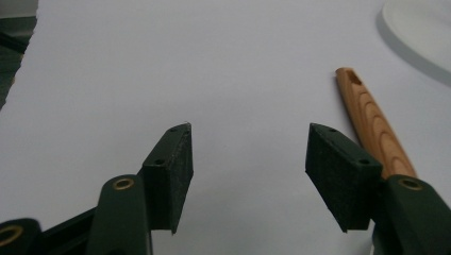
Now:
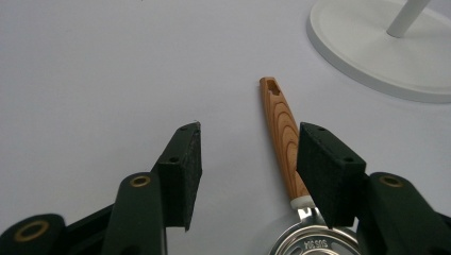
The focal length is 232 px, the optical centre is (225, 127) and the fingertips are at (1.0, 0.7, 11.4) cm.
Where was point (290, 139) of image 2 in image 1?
[382, 130]
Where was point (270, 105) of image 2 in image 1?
[354, 95]
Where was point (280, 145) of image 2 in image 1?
[370, 134]
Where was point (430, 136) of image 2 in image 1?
out of view
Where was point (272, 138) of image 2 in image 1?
[358, 128]
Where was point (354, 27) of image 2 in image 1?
[430, 27]
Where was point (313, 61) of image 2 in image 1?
[388, 57]
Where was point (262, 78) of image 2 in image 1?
[339, 68]
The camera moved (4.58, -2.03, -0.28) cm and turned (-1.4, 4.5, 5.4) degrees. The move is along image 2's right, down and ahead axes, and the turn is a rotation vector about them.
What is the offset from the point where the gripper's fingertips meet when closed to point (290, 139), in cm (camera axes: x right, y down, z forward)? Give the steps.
Match in image 1: (382, 130)
Lens distortion: small
Corrected for the turn = (382, 130) rotated by (1.4, -4.5, -5.4) degrees = (356, 111)
Disparity in x = 356 - 290 = 66 px
Pixels from centre = 356 - 225 = 131 px
Depth = (focal length * move right - pixels from centre * move ahead) / disparity = (232 * 4.58 - 131 * (-0.28)) / 66 = (1062.56 - (-36.68)) / 66 = 1099.24 / 66 = 16.7 cm
Right of the camera = (x - centre x) * depth / focal length = (290 - 225) * 16.7 / 232 = 4.7 cm
Down from the camera = (y - centre y) * depth / focal length = (139 - 127) * 16.7 / 232 = 0.9 cm
Offset = (right, down, depth) - fingertips = (4.7, 0.9, 16.7) - (1.0, 0.7, 11.4) = (3.7, 0.2, 5.3) cm
Would the fingertips close on that exact spot? no
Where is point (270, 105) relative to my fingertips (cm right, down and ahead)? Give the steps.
Match in image 1: (354, 95)
Lens distortion: small
Corrected for the turn = (354, 95) rotated by (1.4, -4.5, -5.4) degrees = (328, 80)
Disparity in x = 328 - 270 = 58 px
Pixels from centre = 328 - 225 = 103 px
Depth = (focal length * move right - pixels from centre * move ahead) / disparity = (232 * 4.58 - 103 * (-0.28)) / 58 = (1062.56 - (-28.84)) / 58 = 1091.4 / 58 = 18.8 cm
Right of the camera = (x - centre x) * depth / focal length = (270 - 225) * 18.8 / 232 = 3.6 cm
Down from the camera = (y - centre y) * depth / focal length = (105 - 127) * 18.8 / 232 = -1.8 cm
Offset = (right, down, depth) - fingertips = (3.6, -1.8, 18.8) - (1.0, 0.7, 11.4) = (2.6, -2.5, 7.4) cm
Would the fingertips close on that exact spot? no
